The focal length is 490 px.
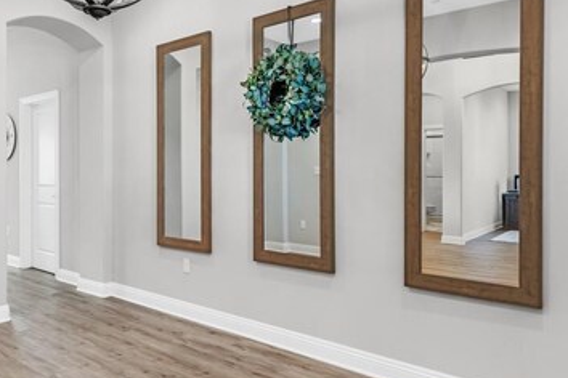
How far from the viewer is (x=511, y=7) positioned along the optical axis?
2.81m

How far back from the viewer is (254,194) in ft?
12.5

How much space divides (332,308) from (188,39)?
2.52m

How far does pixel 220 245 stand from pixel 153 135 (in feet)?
4.18

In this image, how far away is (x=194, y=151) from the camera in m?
4.20

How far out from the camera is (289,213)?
3650 mm

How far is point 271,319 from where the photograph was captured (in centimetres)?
374

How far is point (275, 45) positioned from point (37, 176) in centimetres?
399

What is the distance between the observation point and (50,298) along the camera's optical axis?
4595 mm

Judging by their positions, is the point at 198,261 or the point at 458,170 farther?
the point at 198,261

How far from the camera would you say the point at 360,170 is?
3.33 metres

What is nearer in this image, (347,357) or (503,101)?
(503,101)

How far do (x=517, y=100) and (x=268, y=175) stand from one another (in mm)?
1658

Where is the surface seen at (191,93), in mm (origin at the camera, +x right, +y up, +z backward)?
(-817, 840, -4187)

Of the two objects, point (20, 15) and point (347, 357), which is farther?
point (20, 15)

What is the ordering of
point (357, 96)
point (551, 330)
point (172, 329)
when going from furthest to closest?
point (172, 329) → point (357, 96) → point (551, 330)

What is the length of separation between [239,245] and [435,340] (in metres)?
1.56

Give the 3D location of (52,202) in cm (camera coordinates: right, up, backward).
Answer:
(-288, -17, -567)

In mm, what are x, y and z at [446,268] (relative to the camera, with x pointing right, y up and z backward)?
(907, -453, -3034)

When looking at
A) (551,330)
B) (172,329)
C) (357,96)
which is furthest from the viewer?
(172,329)

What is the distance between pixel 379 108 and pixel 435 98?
34 cm

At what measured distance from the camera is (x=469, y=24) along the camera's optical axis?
2954mm

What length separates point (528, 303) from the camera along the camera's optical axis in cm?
278
